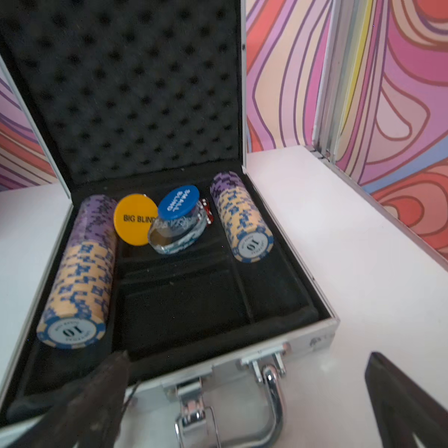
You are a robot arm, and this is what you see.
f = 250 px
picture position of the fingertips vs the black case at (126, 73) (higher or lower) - Lower.
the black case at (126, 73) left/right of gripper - Left.
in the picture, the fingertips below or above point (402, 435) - Above.
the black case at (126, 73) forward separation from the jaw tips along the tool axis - 0.218 m.
